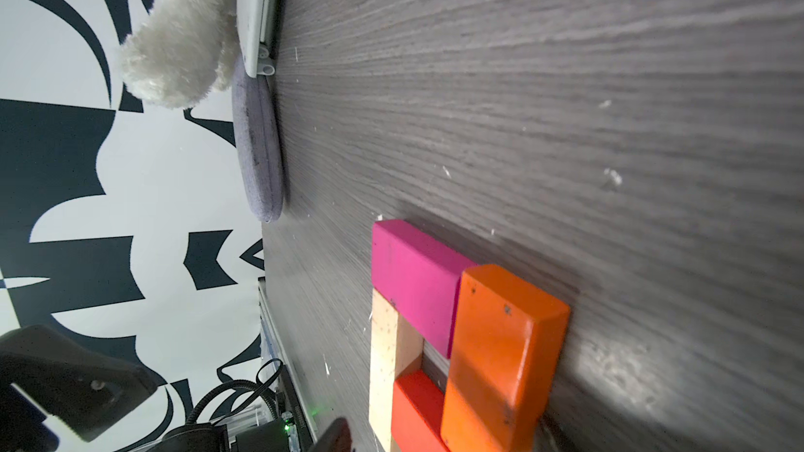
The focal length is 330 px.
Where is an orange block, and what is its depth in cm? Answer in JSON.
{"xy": [512, 320], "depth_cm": 8.2}
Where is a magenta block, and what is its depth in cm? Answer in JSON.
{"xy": [418, 269], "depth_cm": 11.5}
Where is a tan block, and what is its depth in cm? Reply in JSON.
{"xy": [396, 338], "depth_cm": 13.8}
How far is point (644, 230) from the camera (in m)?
0.07
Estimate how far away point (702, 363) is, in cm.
6.3
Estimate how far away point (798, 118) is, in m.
0.05
